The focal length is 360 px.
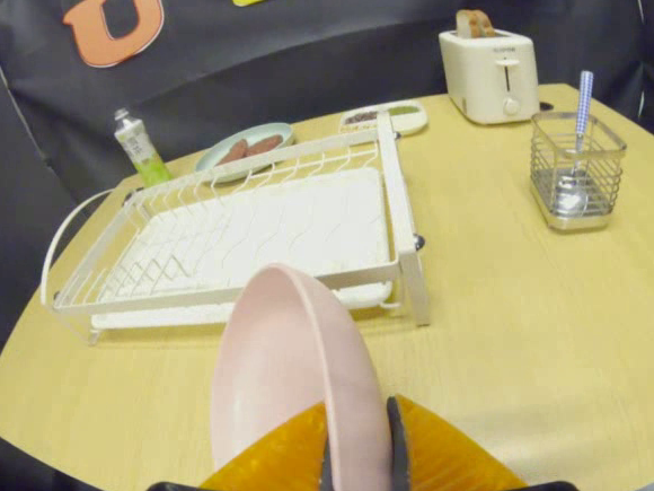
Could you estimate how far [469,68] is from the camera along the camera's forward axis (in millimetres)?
465

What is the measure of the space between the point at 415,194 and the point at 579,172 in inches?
7.84

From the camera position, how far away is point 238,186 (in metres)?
0.562

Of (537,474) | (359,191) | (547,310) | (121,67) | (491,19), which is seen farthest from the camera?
(121,67)

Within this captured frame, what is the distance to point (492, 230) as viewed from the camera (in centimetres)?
34.4

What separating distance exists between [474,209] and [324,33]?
0.604 meters

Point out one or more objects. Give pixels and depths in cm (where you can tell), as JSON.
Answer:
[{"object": "pink plate", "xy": [292, 375]}, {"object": "wire basket", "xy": [576, 172]}, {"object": "white dish rack", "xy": [246, 235], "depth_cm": 42.5}]

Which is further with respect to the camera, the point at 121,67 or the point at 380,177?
the point at 121,67

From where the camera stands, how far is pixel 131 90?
748mm

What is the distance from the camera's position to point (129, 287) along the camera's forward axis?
0.414 m

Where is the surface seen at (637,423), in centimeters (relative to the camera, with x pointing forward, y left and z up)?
(14.4, -20.4, -13.7)

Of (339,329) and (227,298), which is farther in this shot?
(227,298)

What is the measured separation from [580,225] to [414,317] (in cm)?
19.7

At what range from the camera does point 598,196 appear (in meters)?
0.278

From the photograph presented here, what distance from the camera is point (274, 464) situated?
89 millimetres

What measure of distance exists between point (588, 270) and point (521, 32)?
738 mm

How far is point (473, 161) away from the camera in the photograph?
0.458m

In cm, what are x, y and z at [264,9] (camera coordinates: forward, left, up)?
(63.5, 16.0, 60.3)
